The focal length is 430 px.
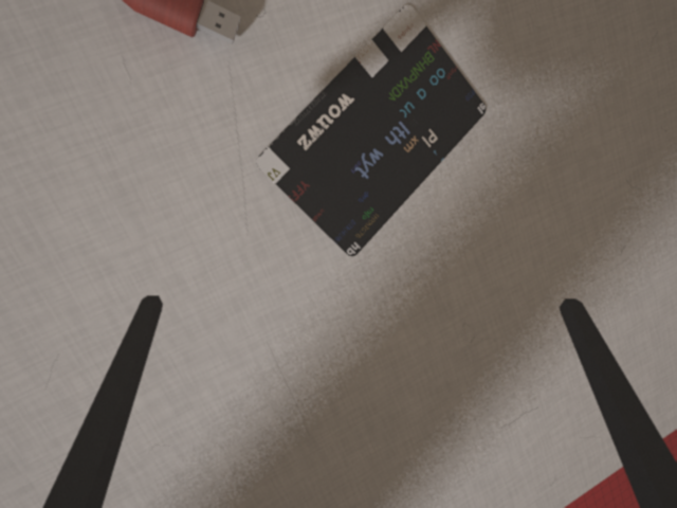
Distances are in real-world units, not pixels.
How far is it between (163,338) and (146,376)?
0.050ft

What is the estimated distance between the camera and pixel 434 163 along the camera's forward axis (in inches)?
6.98

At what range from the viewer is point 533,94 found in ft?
0.615

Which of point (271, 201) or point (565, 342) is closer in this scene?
point (271, 201)

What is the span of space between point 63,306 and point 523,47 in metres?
0.205

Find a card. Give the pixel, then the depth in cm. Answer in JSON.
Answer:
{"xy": [373, 132], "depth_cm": 16.8}

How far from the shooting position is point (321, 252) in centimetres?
16.9

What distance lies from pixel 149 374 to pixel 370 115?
0.127 m

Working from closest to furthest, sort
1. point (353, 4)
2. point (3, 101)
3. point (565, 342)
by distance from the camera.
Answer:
point (3, 101) < point (353, 4) < point (565, 342)

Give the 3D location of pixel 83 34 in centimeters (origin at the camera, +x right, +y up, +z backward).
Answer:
(-8.1, 6.9, -13.6)

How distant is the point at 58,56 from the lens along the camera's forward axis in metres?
0.135

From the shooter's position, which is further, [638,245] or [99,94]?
[638,245]

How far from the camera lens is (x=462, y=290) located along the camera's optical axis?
0.191 m

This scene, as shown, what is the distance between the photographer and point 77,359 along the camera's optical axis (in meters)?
0.149

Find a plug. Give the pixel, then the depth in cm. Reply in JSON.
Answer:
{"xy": [189, 16], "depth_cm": 13.3}

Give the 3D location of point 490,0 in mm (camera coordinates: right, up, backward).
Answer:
(62, 103, -175)

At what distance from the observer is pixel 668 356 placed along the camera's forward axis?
237 mm

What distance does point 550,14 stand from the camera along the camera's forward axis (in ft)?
0.604

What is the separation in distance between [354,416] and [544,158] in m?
0.142
